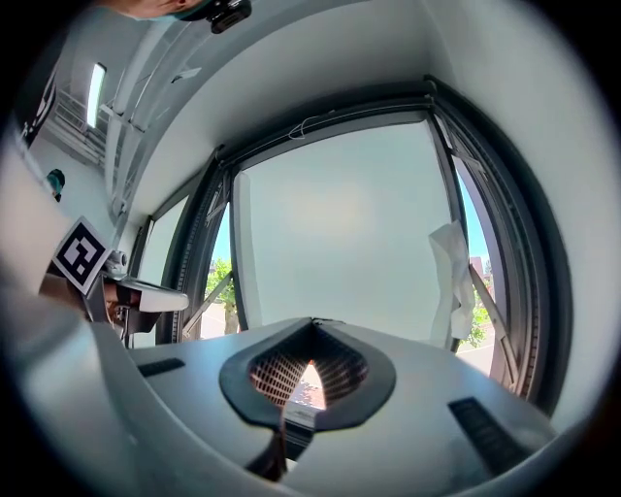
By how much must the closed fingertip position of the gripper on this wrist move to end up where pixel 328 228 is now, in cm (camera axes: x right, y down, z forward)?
(6.3, -10.5, 35.0)

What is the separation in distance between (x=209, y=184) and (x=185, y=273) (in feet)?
1.154

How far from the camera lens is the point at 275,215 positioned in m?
0.535

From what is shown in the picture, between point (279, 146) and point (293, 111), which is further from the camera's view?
point (279, 146)

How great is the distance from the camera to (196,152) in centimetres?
58.5

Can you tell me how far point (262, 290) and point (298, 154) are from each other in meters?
0.548

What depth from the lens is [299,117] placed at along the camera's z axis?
0.372m

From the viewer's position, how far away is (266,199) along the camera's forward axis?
554 mm

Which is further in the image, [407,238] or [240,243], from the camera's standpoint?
[240,243]

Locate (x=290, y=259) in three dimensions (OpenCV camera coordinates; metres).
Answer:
(-0.070, 0.052, 0.505)

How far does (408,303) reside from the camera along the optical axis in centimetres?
35.4

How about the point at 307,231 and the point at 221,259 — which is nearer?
the point at 307,231

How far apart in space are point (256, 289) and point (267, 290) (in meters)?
0.057

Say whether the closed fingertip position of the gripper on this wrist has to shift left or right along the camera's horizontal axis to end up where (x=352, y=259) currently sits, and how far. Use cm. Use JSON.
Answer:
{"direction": "right", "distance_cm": 13.2}

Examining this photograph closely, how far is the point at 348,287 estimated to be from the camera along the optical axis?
426 millimetres

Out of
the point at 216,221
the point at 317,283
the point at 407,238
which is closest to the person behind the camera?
the point at 407,238

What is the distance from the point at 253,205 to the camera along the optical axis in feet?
1.896

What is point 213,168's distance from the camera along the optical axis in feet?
1.705

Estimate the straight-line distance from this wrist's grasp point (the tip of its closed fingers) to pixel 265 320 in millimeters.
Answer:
545

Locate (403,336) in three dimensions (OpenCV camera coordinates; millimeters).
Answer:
(276, 273, 353)

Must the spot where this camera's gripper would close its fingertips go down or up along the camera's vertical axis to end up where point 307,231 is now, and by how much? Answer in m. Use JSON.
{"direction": "up", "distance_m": 0.098}

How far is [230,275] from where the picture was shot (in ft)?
1.875

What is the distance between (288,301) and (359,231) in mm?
343

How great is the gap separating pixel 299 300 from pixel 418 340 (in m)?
0.406

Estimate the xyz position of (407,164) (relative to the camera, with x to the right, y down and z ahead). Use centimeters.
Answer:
(29.0, -24.2, 36.1)

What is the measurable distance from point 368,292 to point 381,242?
0.500 feet

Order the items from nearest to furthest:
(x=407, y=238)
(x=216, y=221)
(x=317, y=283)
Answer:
(x=407, y=238) < (x=317, y=283) < (x=216, y=221)
